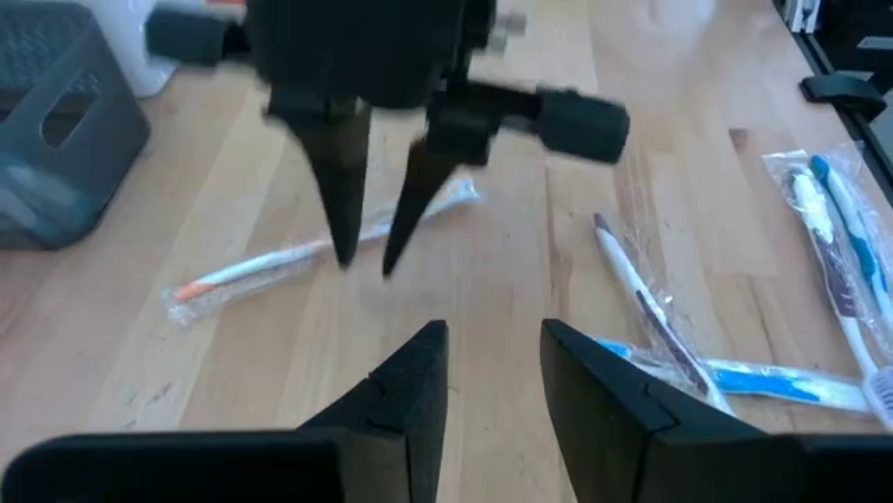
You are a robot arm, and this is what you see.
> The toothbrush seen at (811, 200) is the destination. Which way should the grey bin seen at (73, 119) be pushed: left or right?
right
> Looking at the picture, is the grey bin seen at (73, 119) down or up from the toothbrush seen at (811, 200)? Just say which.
up
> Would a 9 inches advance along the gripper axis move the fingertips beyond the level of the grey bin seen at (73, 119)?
Yes.
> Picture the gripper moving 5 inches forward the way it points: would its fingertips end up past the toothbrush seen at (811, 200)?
No.
